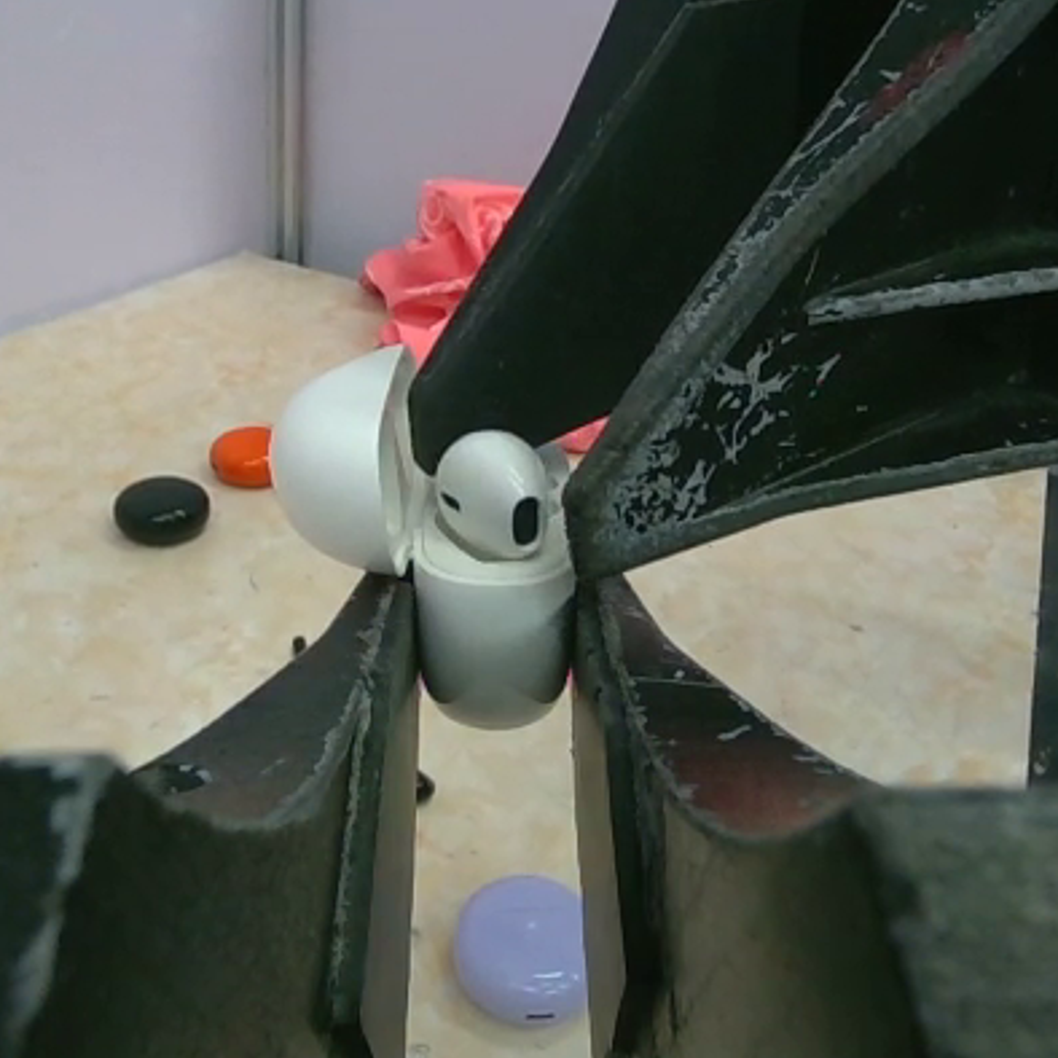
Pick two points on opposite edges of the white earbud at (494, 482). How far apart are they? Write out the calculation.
Actual size ≈ 1.6 cm
Opposite edges: (494, 430), (494, 559)
Apparent size = 559 − 430 = 129 px
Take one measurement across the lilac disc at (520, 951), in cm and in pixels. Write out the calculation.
Actual size ≈ 4.6 cm
Opposite edges: (520, 876), (520, 1024)
Apparent size = 1024 − 876 = 148 px
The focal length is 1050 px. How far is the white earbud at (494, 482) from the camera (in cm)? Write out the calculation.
Depth = focal length × actual size ÷ apparent size = 1050 × 1.6 ÷ 129 = 13.0 cm
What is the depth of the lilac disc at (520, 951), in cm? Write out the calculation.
Depth = focal length × actual size ÷ apparent size = 1050 × 4.6 ÷ 148 = 32.6 cm
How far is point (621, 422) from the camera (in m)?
0.108
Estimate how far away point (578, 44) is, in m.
0.837
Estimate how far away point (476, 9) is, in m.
0.864
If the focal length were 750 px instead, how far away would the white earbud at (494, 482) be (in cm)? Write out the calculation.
Depth = focal length × actual size ÷ apparent size = 750 × 1.6 ÷ 129 = 9.3 cm
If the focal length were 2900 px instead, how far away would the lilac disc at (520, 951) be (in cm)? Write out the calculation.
Depth = focal length × actual size ÷ apparent size = 2900 × 4.6 ÷ 148 = 90.1 cm
